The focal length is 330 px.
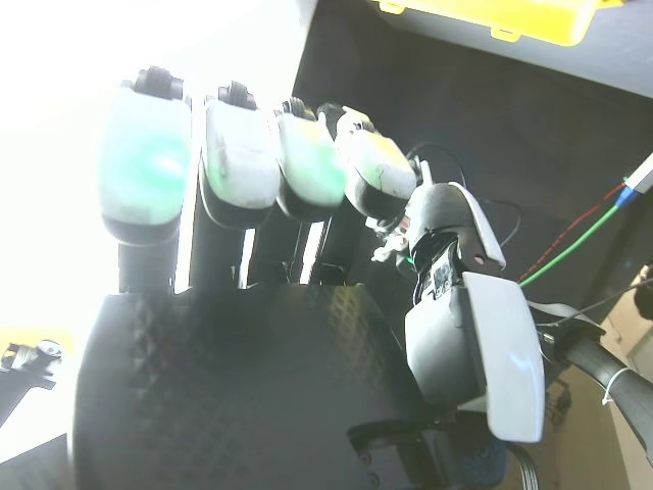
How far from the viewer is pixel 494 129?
712 millimetres

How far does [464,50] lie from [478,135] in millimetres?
182

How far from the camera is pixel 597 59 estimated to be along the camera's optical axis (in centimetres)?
50.1

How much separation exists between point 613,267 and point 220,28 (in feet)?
3.105

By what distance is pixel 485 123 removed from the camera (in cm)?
71.4

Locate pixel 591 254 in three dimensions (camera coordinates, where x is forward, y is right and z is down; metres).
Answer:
(0.748, 0.623, 0.001)

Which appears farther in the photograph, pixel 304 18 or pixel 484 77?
pixel 484 77

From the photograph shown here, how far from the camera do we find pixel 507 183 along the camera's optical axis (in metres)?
0.740

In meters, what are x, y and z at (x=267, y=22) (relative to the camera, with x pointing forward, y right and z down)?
(0.465, -0.091, -0.341)

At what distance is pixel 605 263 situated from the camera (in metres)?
0.747

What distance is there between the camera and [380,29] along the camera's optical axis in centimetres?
66.9

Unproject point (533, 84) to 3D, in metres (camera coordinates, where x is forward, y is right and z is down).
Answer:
(0.653, 0.424, -0.355)

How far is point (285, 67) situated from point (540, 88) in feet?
1.729

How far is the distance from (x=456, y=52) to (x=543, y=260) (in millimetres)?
526

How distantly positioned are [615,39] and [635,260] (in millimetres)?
545

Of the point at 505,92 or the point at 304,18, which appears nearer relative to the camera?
the point at 304,18

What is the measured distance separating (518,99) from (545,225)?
28.9 centimetres

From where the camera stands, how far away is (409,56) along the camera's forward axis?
28.42 inches

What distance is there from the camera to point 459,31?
1.975 ft

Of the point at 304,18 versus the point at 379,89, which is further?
the point at 379,89

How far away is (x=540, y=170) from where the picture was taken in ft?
2.318
